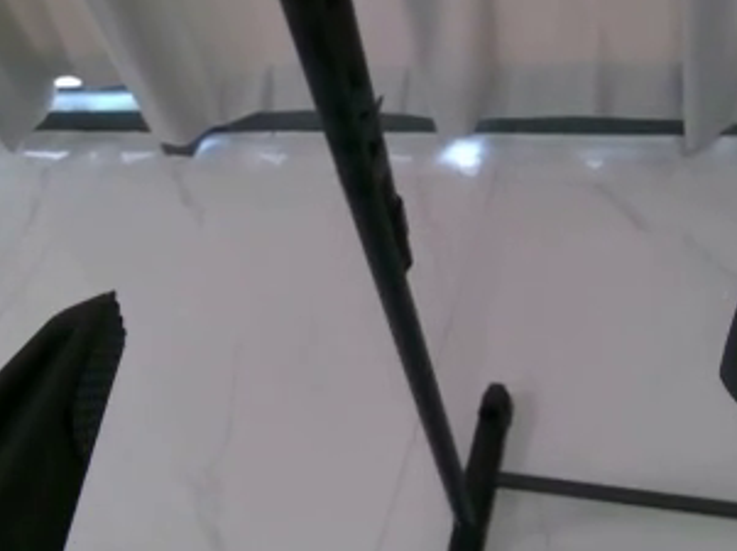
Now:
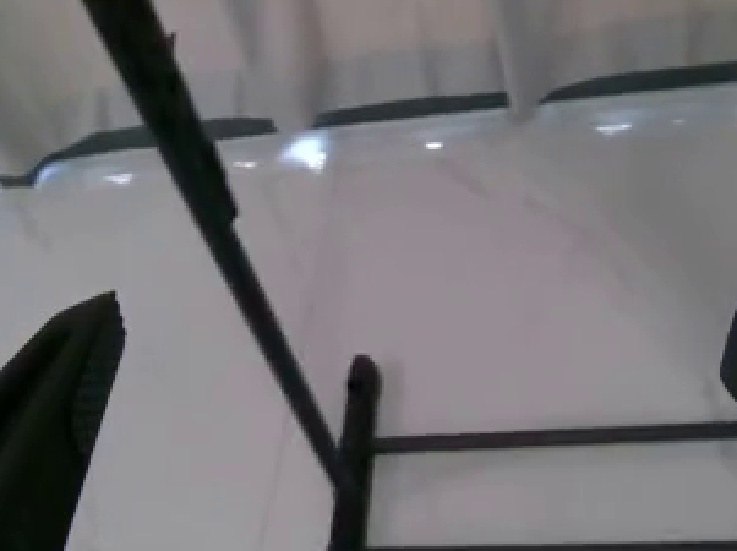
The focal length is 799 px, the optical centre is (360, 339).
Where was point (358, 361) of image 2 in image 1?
[493, 389]
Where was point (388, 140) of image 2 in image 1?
[549, 155]
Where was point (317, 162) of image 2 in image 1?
[473, 169]
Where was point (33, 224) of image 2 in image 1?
[189, 194]
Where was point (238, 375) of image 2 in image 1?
[371, 381]
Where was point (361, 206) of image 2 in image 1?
[513, 223]
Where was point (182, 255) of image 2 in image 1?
[328, 248]
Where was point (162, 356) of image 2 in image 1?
[299, 349]
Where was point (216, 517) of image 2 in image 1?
[335, 522]
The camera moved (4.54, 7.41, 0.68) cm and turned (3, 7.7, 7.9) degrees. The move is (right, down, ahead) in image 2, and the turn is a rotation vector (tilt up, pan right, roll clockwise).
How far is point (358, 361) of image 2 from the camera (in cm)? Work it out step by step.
Match in image 1: (493, 389)
Lens distortion: small
Without the rotation = (493, 389) rotated by (-3, -7.7, -7.9) degrees = (393, 419)
Shift in y = 419 - 361 = 58 px
Pixels from centre = 419 - 339 = 80 px
Depth = (focal length * move down - pixels from centre * move ahead) / shift = (799 * 7.41 - 80 * 0.68) / 58 = (5920.59 - 54.4) / 58 = 5866.19 / 58 = 101.1 cm
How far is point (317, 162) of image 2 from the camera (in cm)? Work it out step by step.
Match in image 1: (473, 169)
Lens distortion: small
Without the rotation = (473, 169) rotated by (-3, -7.7, -7.9) degrees = (344, 207)
Shift in y = 207 - 162 = 45 px
Pixels from centre = 207 - 339 = -132 px
Depth = (focal length * move down - pixels from centre * move ahead) / shift = (799 * 7.41 - (-132) * 0.68) / 45 = (5920.59 - (-89.76)) / 45 = 6010.35 / 45 = 133.6 cm
